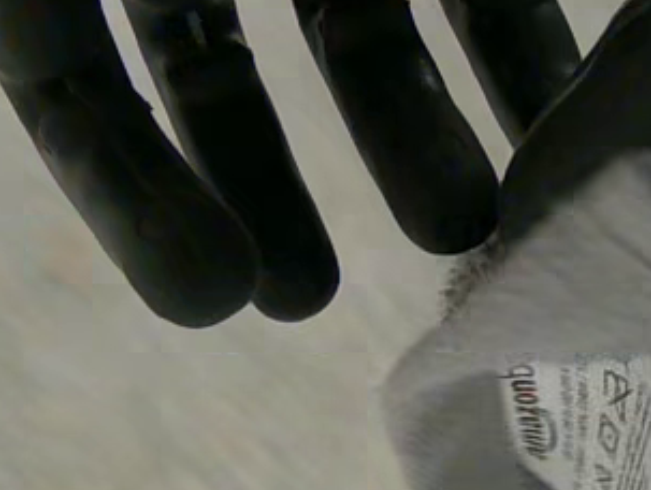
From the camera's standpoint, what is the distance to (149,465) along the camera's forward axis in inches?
23.23

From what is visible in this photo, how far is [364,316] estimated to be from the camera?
0.62 metres

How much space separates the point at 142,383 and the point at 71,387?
0.05 meters

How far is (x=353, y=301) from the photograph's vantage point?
618 millimetres

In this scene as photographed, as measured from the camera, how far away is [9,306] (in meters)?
0.59

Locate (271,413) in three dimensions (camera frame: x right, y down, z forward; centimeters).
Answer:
(-3.7, 12.1, 60.2)

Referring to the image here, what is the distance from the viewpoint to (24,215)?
604 millimetres

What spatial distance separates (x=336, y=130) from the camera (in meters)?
0.64

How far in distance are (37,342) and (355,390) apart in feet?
0.72

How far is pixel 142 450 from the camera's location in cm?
59.1

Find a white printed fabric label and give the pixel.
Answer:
(609, 471)

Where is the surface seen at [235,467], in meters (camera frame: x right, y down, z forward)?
(-0.063, 0.157, 0.595)

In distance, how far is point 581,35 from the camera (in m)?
0.67
